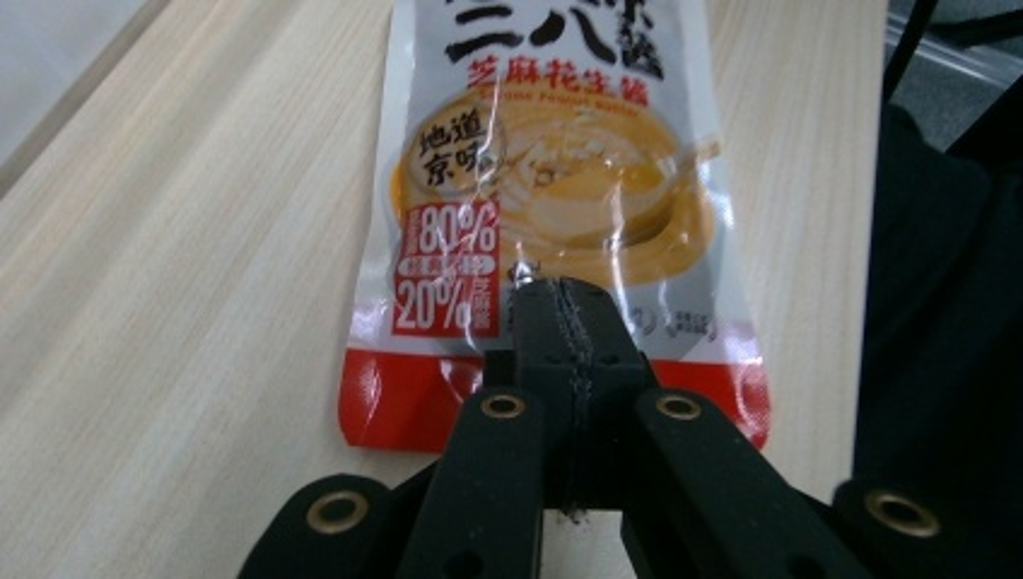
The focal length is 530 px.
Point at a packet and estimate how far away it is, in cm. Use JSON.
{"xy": [548, 155], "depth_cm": 11.8}
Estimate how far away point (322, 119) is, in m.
0.137
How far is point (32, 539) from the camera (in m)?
0.099
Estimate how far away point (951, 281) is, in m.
0.221
